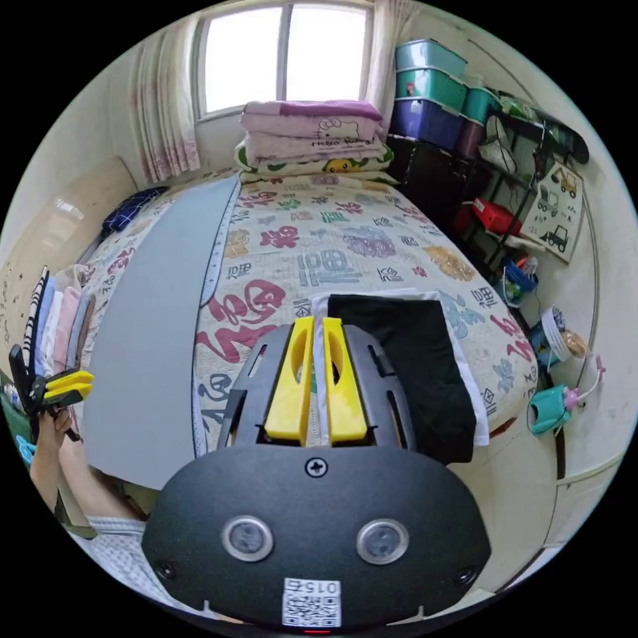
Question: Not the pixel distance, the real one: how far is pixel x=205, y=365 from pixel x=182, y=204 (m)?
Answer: 1.591 meters

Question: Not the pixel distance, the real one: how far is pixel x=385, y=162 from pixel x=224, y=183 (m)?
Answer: 1.556 meters

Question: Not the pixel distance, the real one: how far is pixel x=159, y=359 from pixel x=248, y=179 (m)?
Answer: 1.642 meters

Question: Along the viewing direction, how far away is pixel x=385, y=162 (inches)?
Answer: 50.8 inches

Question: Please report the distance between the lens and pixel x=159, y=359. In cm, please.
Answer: 49.2 centimeters

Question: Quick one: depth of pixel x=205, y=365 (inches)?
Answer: 20.6 inches

